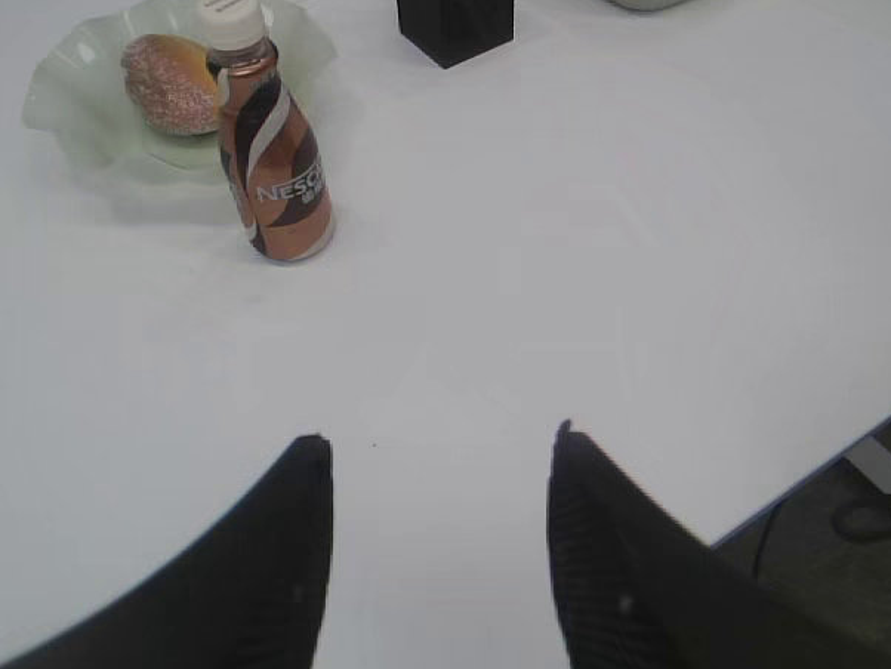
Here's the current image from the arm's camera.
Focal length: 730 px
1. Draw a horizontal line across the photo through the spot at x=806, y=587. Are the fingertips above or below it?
above
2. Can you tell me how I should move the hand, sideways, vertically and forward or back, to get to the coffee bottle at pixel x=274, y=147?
left by 0.09 metres, up by 0.00 metres, forward by 0.31 metres
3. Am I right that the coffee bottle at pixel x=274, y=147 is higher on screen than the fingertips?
yes
